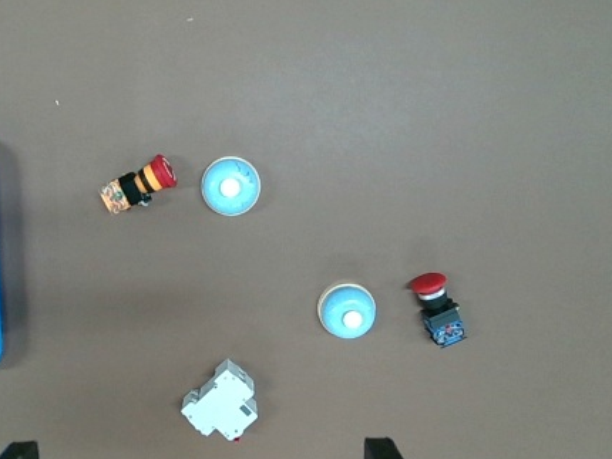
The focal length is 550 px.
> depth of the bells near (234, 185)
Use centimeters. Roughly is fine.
It's about 57 cm away.
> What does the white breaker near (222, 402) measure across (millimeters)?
Roughly 84 mm.
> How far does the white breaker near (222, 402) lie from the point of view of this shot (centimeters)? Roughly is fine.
It's about 61 cm away.
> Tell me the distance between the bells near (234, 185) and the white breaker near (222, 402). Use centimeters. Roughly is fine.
They're about 24 cm apart.
